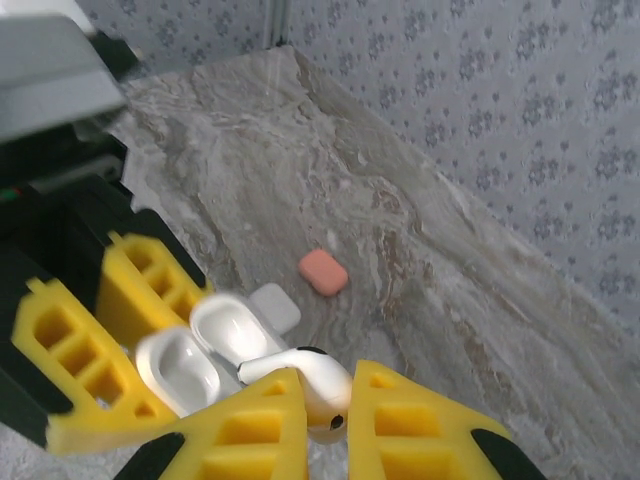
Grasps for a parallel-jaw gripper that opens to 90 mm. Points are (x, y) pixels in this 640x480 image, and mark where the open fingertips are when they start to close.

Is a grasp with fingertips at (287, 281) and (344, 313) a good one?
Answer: No

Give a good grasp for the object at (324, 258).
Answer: [[297, 253], [349, 298]]

